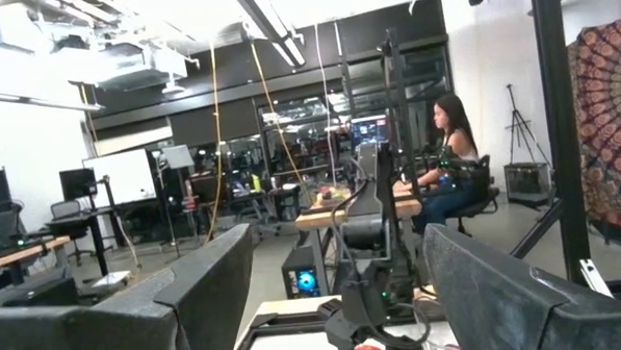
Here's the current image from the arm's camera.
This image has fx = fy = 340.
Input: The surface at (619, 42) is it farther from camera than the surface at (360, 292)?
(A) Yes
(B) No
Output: A
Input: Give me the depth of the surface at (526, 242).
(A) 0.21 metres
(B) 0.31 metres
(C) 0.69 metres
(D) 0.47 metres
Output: C
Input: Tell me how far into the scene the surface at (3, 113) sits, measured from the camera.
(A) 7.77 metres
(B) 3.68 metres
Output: B
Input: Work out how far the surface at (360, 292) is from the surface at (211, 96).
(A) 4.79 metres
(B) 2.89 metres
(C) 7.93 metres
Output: A
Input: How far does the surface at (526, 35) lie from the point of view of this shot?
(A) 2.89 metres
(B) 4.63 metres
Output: B
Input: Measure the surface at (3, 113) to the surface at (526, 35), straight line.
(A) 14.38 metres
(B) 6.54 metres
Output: B
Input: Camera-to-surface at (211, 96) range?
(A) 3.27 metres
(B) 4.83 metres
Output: B
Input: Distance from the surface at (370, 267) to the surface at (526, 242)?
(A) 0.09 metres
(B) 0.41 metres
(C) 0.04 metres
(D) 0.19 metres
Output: B
